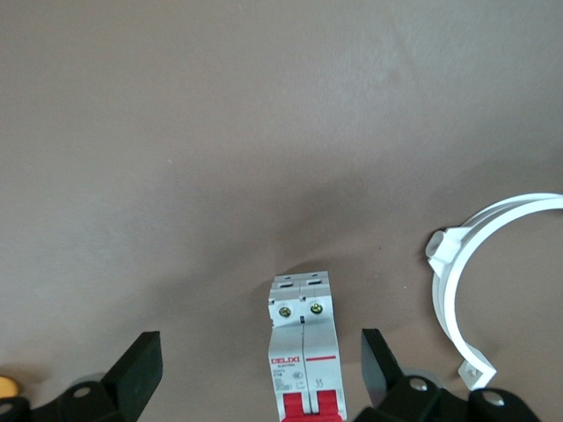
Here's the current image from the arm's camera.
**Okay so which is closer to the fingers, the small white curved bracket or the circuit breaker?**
That would be the circuit breaker.

